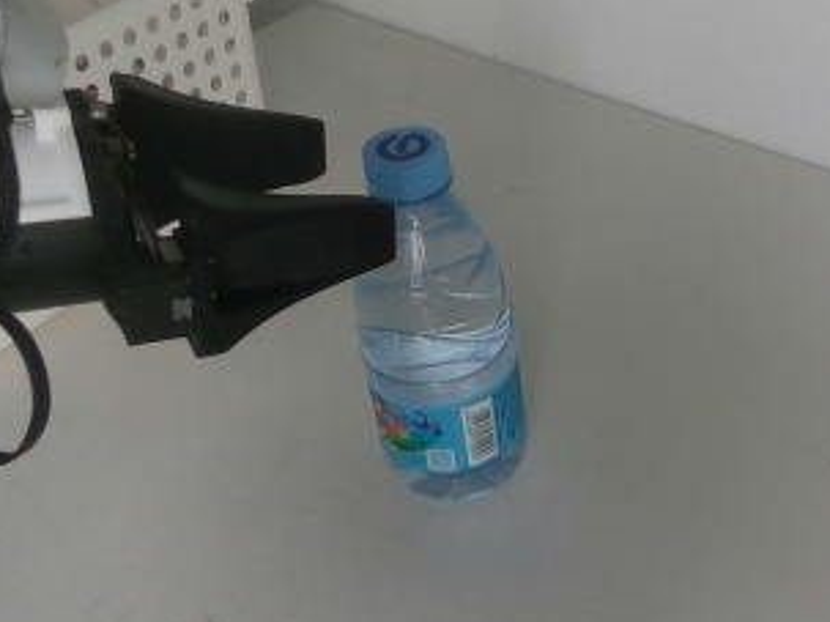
Side to side, the width of the bottle at (434, 302) is about 2.3 in.
The bottle at (434, 302) sits 18.4 in from the camera.
